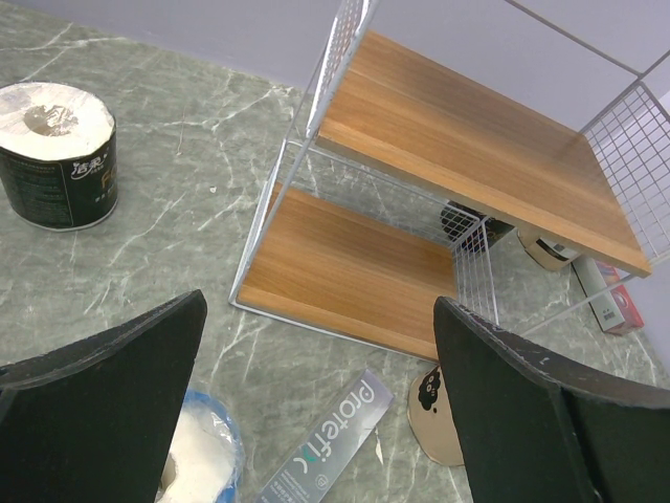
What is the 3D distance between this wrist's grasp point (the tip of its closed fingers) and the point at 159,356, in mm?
57

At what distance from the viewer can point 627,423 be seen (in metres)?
0.051

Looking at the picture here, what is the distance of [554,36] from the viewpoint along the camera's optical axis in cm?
71.1

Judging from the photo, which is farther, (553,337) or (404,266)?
(553,337)

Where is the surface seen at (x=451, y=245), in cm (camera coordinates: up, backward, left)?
(1.3, -64.1, -18.5)

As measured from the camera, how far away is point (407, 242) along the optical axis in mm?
597

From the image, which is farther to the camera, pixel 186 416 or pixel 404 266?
pixel 404 266

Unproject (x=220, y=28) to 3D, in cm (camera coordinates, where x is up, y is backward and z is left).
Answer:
(35.0, -63.1, 17.6)

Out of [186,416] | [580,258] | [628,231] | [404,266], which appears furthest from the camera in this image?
[580,258]

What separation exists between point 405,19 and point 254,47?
0.251 meters

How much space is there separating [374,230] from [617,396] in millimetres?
524

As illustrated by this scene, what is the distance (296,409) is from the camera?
41.2 centimetres

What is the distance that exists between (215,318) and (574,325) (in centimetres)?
57.7

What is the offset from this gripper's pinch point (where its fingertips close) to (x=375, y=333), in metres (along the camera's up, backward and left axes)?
(-0.077, -0.337, -0.055)

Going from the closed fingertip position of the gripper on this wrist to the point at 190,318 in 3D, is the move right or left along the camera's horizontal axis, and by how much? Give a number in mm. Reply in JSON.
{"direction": "left", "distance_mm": 42}

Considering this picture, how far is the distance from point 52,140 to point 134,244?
128 millimetres

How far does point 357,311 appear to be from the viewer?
19.38 inches

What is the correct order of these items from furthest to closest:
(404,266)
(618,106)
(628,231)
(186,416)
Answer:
(404,266)
(618,106)
(628,231)
(186,416)

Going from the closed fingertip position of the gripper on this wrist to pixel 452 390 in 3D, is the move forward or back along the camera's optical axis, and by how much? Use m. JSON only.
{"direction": "back", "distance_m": 0.025}

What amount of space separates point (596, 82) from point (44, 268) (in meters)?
0.957

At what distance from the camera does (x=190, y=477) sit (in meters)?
0.253

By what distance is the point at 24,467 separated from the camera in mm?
66

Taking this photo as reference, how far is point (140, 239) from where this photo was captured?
444mm

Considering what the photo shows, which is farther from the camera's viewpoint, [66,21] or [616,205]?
[66,21]

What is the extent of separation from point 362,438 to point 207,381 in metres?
0.157

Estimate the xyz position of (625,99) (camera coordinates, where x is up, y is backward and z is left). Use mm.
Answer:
(161, -422, -304)

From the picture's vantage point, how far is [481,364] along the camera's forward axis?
101 millimetres
